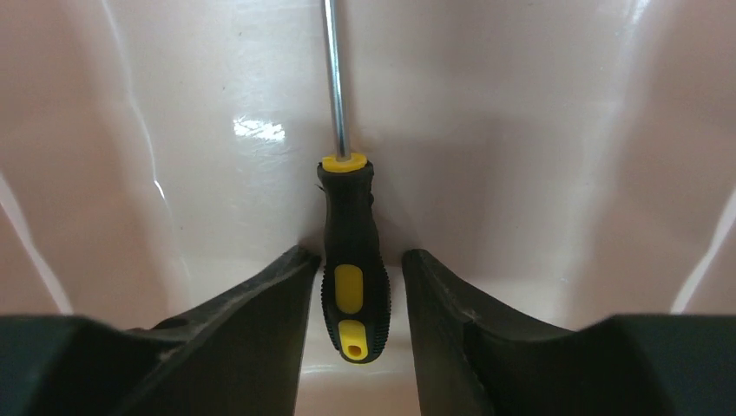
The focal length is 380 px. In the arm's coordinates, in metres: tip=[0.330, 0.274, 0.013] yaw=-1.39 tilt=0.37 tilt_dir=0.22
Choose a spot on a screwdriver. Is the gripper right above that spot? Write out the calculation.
Screwdriver: pixel (351, 251)
Going straight down, the gripper lands at: (357, 253)
Error right in the picture ≈ -0.001 m
Error up in the picture ≈ 0.015 m
Picture right, in the arm's axes = (cos(yaw), sin(yaw)) = (cos(-1.39), sin(-1.39)) = (0.180, -0.984)
Picture up, in the arm's axes = (-sin(yaw), cos(yaw)) = (0.984, 0.180)
Move = error right * picture right + error up * picture up = -0.001 * (0.180, -0.984) + 0.015 * (0.984, 0.180) = (0.015, 0.004) m
Goal = tip + move = (0.330, 0.274) + (0.015, 0.004) = (0.345, 0.278) m
Length of the move = sqrt(0.015^2 + 0.004^2) = 0.016 m
Lined up (within 0.02 m)? 0.016 < 0.02, so yes
